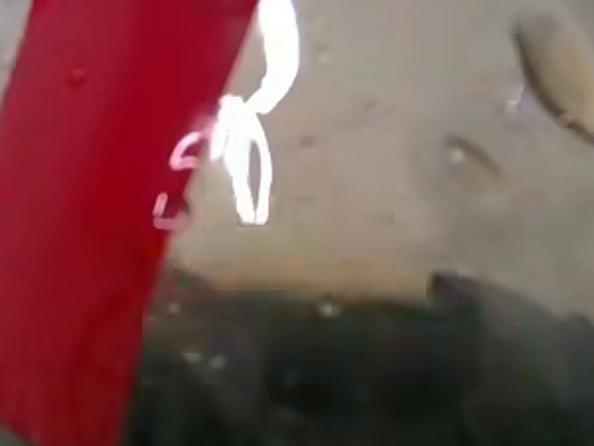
The distance from the camera to the spot at pixel x=340, y=259 is 18.8 cm.
The distance between the camera and the spot at pixel x=316, y=293 comes out to 18.1 cm.
The distance between the lens and the spot at pixel x=324, y=342 is 15.0 cm.
The distance separating the spot at pixel x=340, y=259 and the spot at pixel x=202, y=308 is roughly 4.5 cm.
The picture puts the spot at pixel x=202, y=308 at a depth of 15.4 cm.
